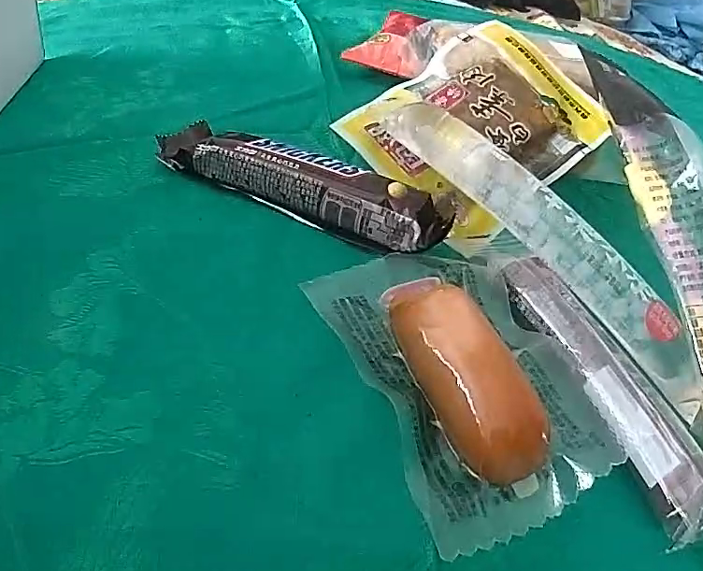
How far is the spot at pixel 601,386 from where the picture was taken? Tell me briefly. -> I'd say 143 millimeters.
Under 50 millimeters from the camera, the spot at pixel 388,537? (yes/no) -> no
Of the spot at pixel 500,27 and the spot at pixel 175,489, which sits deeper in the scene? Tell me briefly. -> That's the spot at pixel 500,27.
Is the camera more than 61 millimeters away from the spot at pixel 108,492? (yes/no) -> yes
